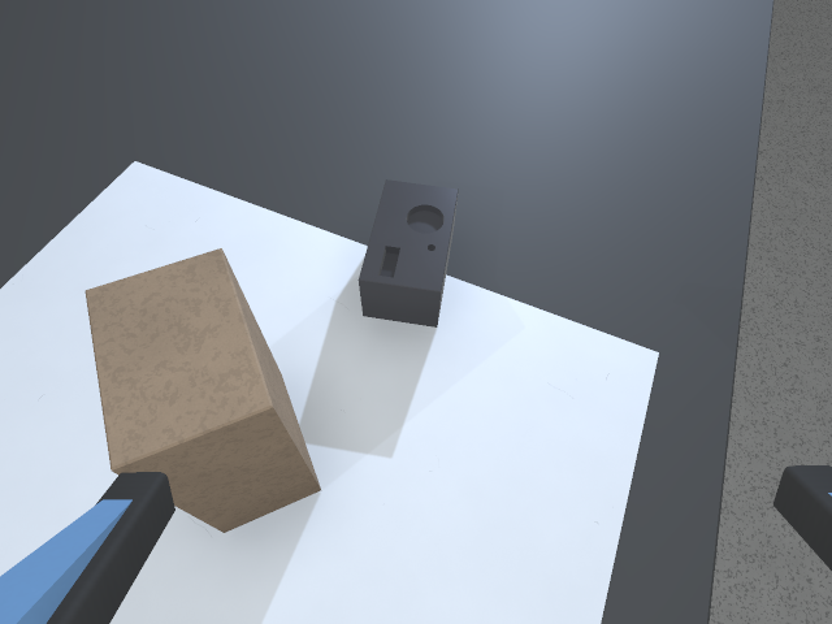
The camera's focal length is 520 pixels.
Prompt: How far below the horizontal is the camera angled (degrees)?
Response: 58°

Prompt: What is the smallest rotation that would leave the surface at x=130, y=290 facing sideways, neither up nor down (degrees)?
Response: 90°

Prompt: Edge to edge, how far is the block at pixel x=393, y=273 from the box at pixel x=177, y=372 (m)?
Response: 0.066 metres

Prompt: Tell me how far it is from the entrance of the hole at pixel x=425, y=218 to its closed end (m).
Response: 0.006 metres

